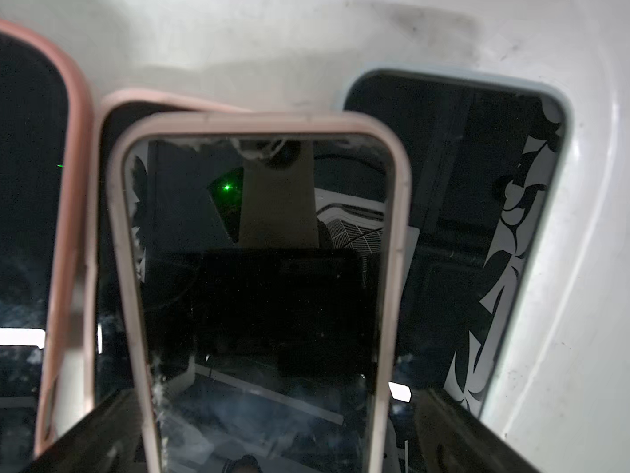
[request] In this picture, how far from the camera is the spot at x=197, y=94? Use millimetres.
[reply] approximately 86 millimetres
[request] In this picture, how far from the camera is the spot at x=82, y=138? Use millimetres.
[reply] approximately 69 millimetres
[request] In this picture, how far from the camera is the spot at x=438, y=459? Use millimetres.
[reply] approximately 94 millimetres
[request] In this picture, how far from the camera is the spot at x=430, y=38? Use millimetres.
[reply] approximately 97 millimetres
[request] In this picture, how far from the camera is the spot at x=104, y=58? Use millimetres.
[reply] approximately 77 millimetres
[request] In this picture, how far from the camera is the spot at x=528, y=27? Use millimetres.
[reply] approximately 97 millimetres
